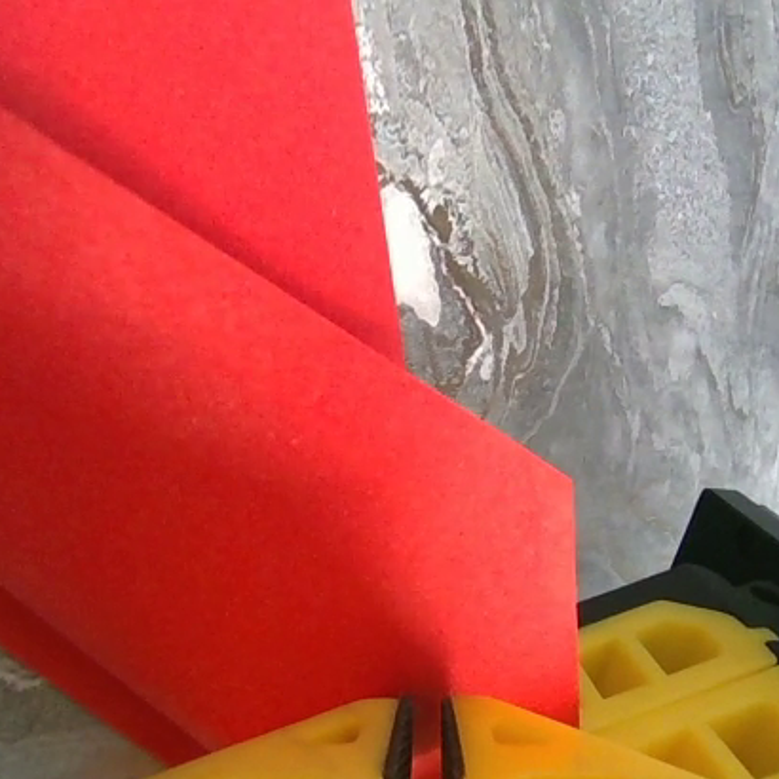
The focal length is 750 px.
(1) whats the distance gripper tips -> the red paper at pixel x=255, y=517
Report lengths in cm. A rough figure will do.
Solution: 4
